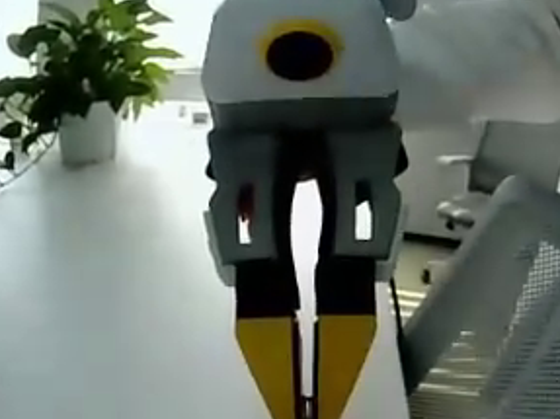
Along the viewing direction, how far away is pixel (x=543, y=306)?
[1] 23 centimetres
[2] 51 centimetres
[3] 113 centimetres
Answer:
[1]
How far away does pixel (x=59, y=73) sit from the point where this was shot?
[1] 39 centimetres
[2] 124 centimetres
[3] 22 centimetres
[4] 69 centimetres
Answer:
[4]
For this photo, is pixel (x=545, y=205) or pixel (x=449, y=215) closer to the camera?
[1] pixel (x=449, y=215)
[2] pixel (x=545, y=205)
Answer:
[2]
In terms of distance from the camera, by what margin does pixel (x=196, y=110) exceed pixel (x=440, y=334)?
[1] 114 centimetres
[2] 225 centimetres
[3] 57 centimetres
Answer:
[1]
What's the length of the vector from pixel (x=543, y=306) to pixel (x=328, y=242)?
[1] 9 centimetres
[2] 19 centimetres
Answer:
[2]
how far away is pixel (x=328, y=242) from the camera in this shot
[1] 27 centimetres
[2] 83 centimetres
[3] 15 centimetres
[4] 47 centimetres
Answer:
[3]
